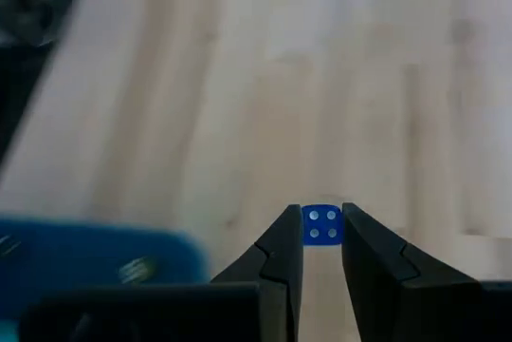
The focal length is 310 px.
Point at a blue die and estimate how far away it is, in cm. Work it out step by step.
Location: (323, 223)
Edges: (322, 204), (322, 246)
Size in pixels = 246 - 204 = 42 px
Real size ~ 1.4 cm
Depth = focal length * real size / size in pixels = 310 * 1.4 / 42 = 10.3 cm
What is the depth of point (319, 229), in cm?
10.3
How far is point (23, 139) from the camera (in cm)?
24.5
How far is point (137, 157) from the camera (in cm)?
24.5
